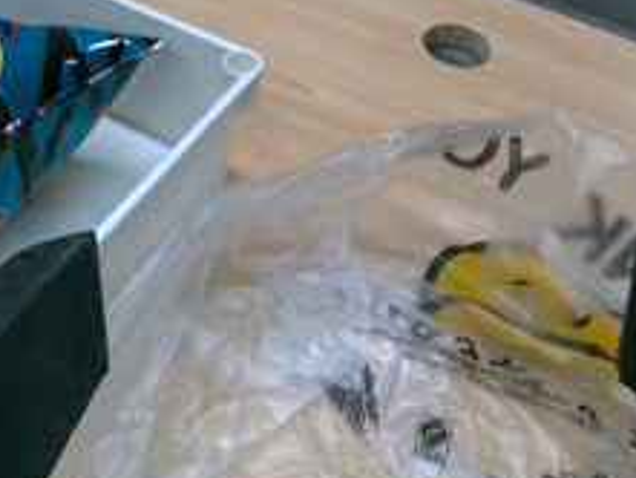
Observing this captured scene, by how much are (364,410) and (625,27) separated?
158.7 centimetres

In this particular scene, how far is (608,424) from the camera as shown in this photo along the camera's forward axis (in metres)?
0.28

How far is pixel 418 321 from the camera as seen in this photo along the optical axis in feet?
1.01

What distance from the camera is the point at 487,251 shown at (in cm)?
29.4

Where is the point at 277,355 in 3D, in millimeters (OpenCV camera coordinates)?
(-18, 53, 287)

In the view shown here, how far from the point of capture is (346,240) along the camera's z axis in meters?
0.32

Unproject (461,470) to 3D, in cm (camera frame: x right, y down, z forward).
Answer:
(6.2, 9.9, 27.2)

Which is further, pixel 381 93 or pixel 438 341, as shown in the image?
pixel 381 93

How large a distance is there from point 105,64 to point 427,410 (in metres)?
0.21

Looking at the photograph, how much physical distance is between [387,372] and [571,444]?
8.7cm

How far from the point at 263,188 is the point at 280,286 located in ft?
0.24

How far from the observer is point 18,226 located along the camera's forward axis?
1.048ft

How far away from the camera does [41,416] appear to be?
0.08 meters

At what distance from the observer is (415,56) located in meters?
0.44

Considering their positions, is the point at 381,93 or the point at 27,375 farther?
the point at 381,93

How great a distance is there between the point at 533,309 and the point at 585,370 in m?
0.04

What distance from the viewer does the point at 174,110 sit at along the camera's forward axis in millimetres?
340

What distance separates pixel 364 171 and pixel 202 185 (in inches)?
3.56

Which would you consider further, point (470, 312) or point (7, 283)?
point (470, 312)

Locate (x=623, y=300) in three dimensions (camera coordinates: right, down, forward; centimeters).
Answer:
(13.1, 2.7, 27.1)

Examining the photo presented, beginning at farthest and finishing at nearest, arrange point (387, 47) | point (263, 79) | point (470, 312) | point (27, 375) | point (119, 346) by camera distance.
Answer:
point (387, 47), point (263, 79), point (470, 312), point (119, 346), point (27, 375)

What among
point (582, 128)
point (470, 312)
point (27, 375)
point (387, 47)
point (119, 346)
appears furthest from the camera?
point (387, 47)

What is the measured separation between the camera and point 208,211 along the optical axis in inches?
9.28
